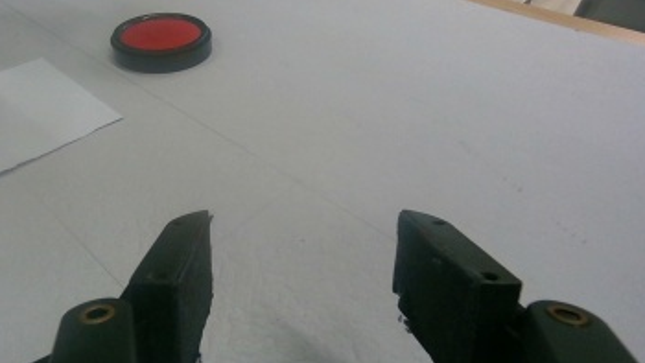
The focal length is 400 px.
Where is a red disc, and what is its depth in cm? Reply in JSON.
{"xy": [161, 34], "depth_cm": 27.8}
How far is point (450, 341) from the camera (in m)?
0.077
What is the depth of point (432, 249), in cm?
8.2
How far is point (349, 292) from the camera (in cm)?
15.3
